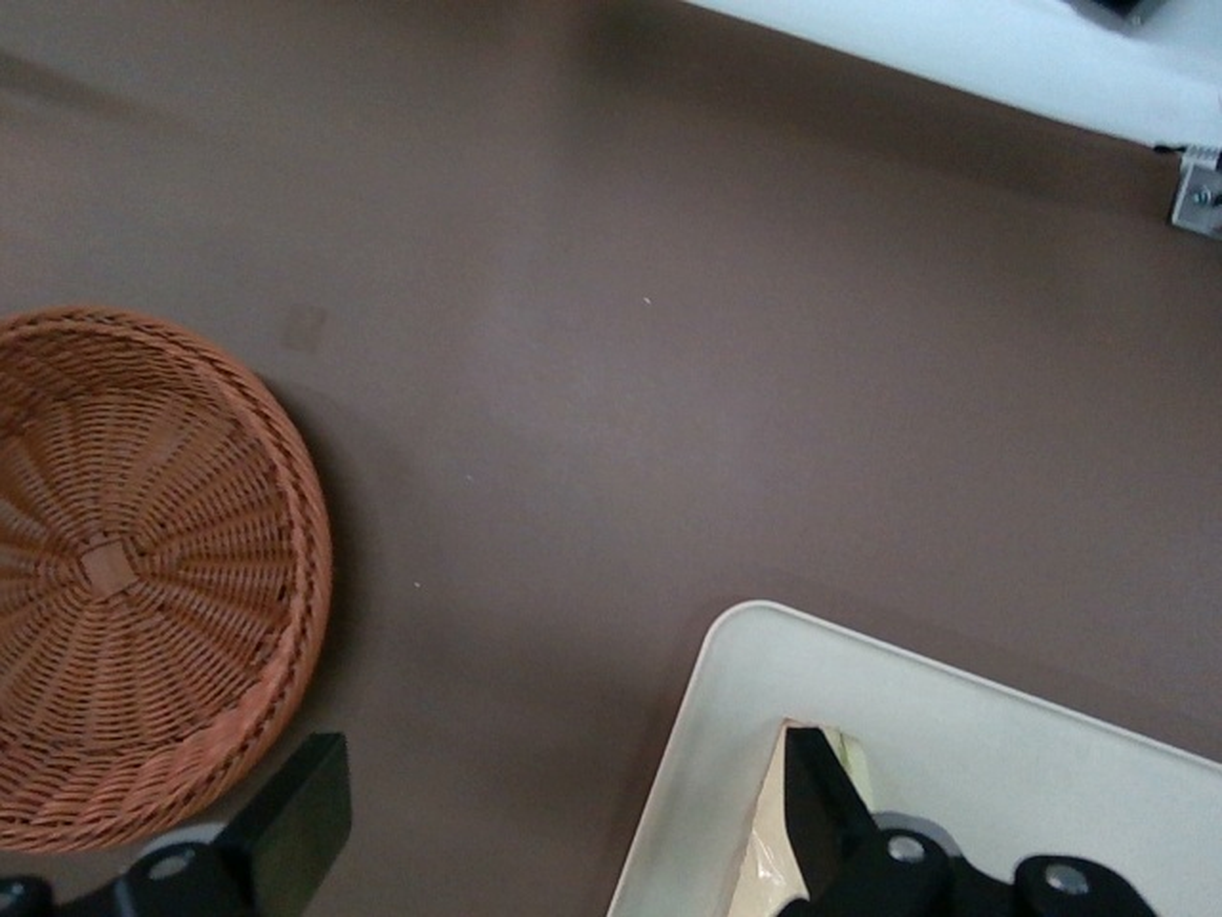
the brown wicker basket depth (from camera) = 17.4 in.
